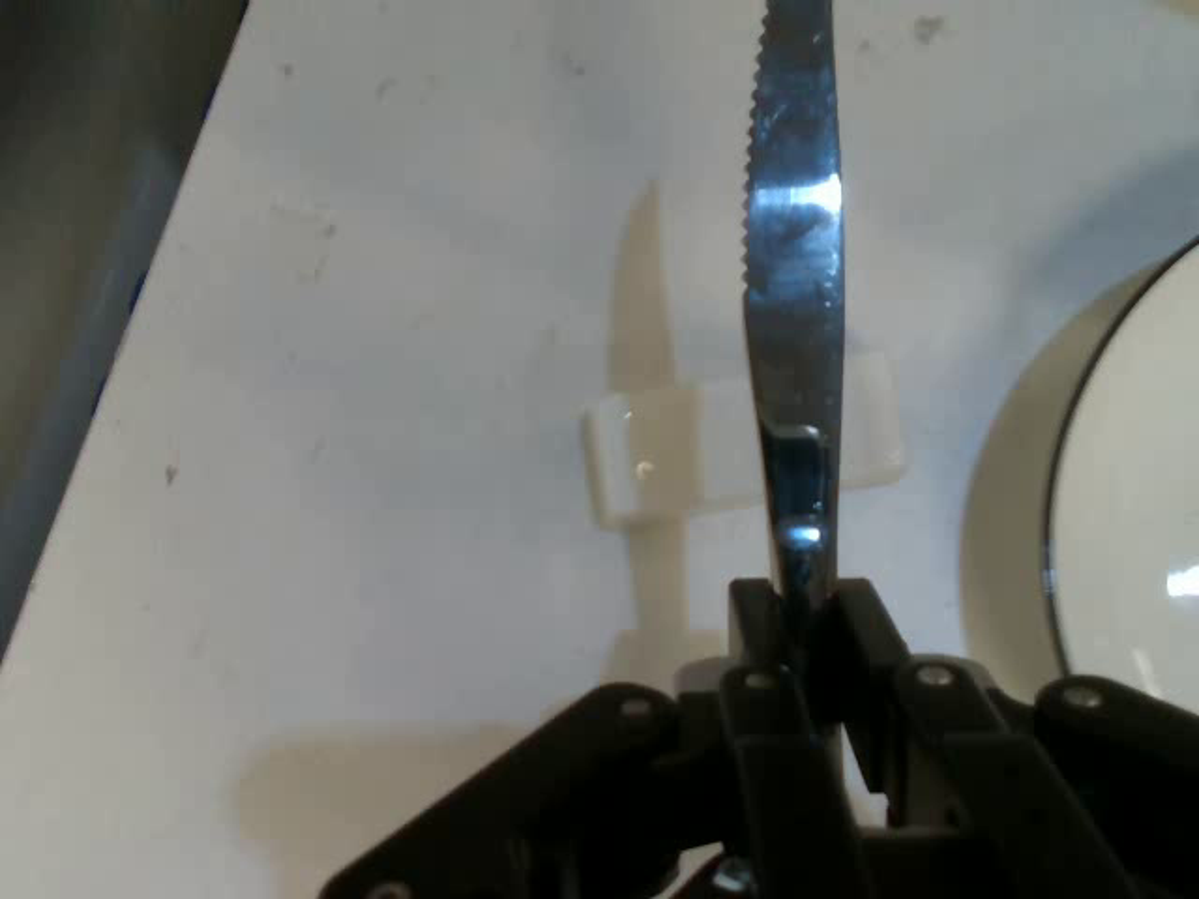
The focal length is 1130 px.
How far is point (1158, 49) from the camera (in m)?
0.299
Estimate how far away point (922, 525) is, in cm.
28.2
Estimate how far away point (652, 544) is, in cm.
28.7
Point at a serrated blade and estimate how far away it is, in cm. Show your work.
Position in the image: (793, 186)
Opposite edges: (744, 312), (842, 312)
Span in the image = 842 - 744 = 98 px
True span: about 1.4 cm
Depth = focal length * true span / span in the image = 1130 * 1.4 / 98 = 16.1 cm
